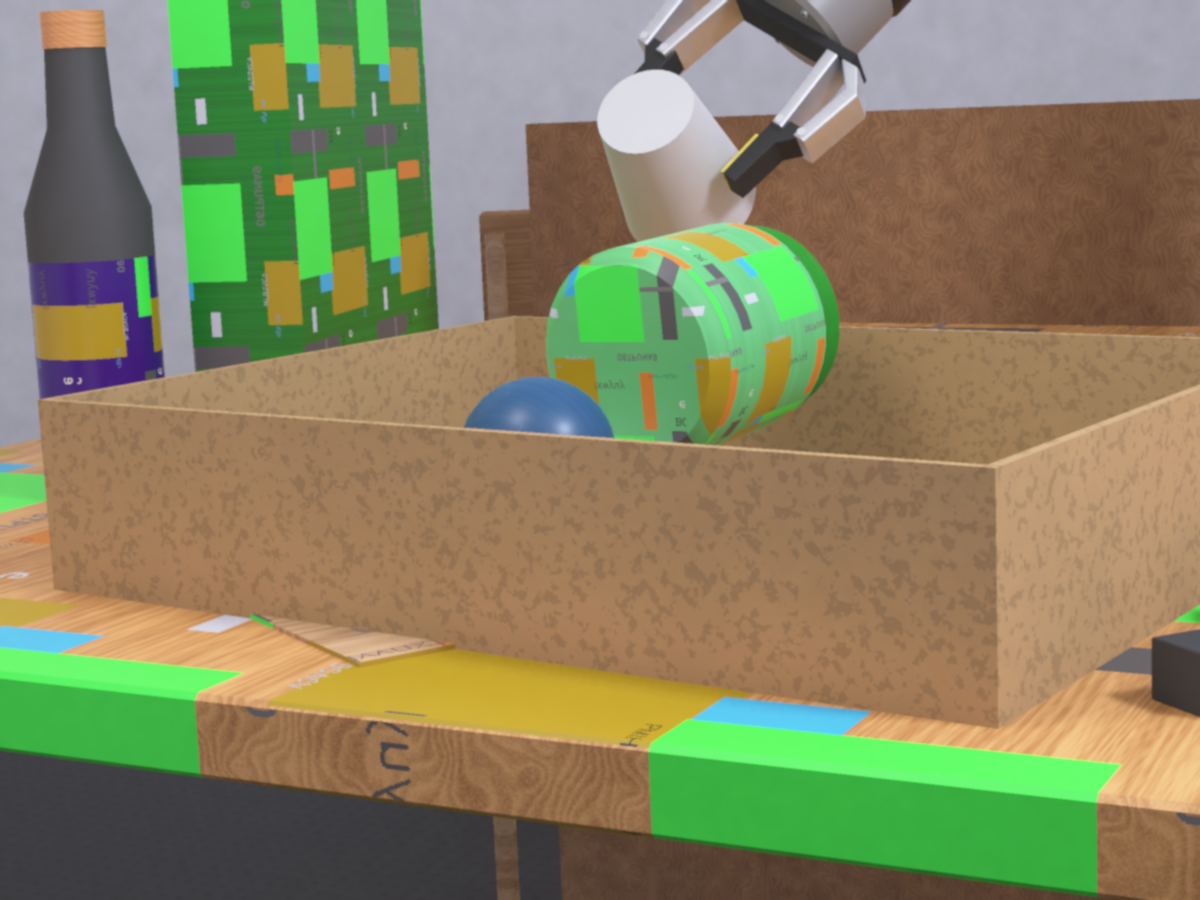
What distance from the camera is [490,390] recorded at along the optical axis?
1.042 m

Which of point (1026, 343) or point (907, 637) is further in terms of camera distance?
point (1026, 343)

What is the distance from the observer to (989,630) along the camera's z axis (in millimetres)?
598

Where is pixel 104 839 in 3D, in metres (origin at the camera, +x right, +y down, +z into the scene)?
(-0.696, 0.547, 2.987)

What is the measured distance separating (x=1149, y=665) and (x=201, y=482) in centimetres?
34.0

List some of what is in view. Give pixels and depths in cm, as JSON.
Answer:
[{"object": "cup", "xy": [667, 157], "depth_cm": 105.3}, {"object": "bottle", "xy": [88, 227], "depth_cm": 99.0}]

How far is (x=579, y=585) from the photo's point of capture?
26.78 inches

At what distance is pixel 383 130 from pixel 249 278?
0.489ft

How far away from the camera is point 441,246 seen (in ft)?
13.701

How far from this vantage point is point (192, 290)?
1040 mm

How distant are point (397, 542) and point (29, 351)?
12.014 feet

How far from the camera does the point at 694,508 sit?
0.650 meters

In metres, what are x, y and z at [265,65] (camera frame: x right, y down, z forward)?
(-0.159, -0.183, 1.012)

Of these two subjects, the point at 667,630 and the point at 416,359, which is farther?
the point at 416,359

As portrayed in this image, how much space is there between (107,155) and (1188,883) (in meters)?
0.648

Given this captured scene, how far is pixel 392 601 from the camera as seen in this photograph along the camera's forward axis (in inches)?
28.67

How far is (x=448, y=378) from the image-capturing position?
1.015 metres

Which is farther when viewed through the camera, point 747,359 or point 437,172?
point 437,172
